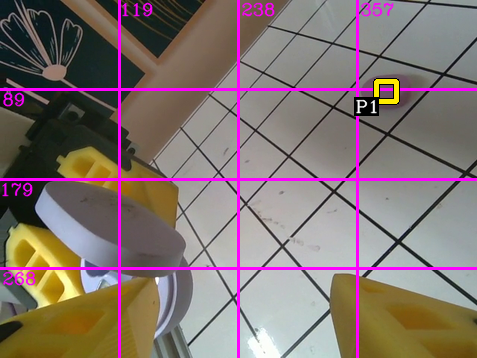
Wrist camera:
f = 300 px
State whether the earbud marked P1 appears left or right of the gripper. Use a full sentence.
Measured against the claw, the earbud marked P1 lies right.
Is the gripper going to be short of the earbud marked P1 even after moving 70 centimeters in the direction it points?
No.
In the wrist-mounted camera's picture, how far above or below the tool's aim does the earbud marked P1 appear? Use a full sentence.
The gripper's vertical error to the earbud marked P1, expressed in its own frame, is 0.8 centimeters up.
